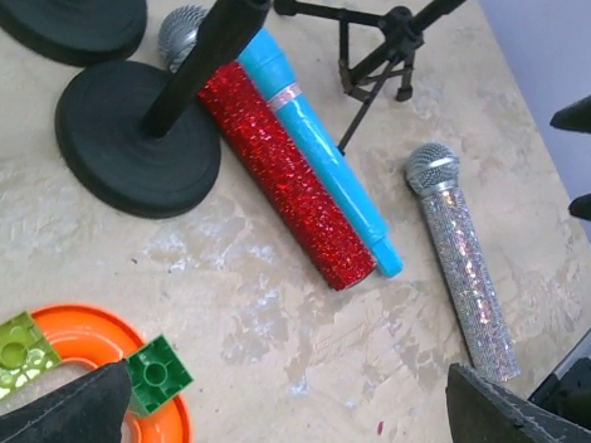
(1) am i left of the microphone @ [431, 168]
Write 1 for yes and 0 for no.
Solution: 1
(2) Should the hand be moved left or right to match up with the tripod stand @ [403, 25]?
Solution: right
